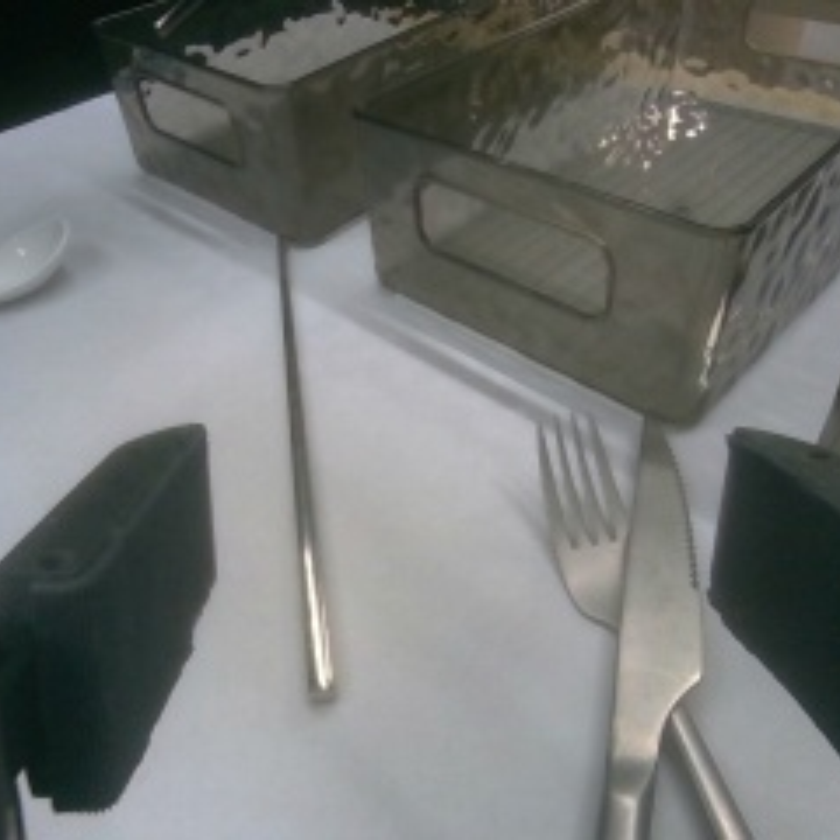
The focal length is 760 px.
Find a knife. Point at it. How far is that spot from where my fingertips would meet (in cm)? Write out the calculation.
Where the fingertips would meet: pixel (453, 478), depth ≈ 11.2 cm
Knife: pixel (659, 628), depth ≈ 19.9 cm
Ahead = object depth − fingertip depth = 19.9 − 11.2 = 8.7 cm
Right of the fingertips ≈ 6.1 cm
Down from the fingertips ≈ 4.6 cm
Total distance = √(ahead² + right² + down²) = √(8.7² + 6.1² + 4.6²) = 11.6 cm
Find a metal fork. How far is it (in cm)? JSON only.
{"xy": [589, 526], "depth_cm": 23.2}
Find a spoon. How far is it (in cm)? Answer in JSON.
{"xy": [12, 271], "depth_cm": 36.6}
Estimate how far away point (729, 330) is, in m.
0.23
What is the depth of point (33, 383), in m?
0.30
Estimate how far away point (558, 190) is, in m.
0.23
